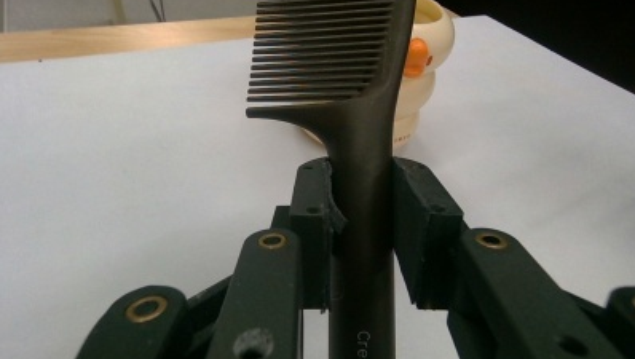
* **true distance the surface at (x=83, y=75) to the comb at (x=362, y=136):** 11 inches
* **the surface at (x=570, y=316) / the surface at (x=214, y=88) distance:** 12 inches
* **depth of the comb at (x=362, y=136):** 4 inches
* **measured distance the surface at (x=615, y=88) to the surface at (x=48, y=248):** 24 inches
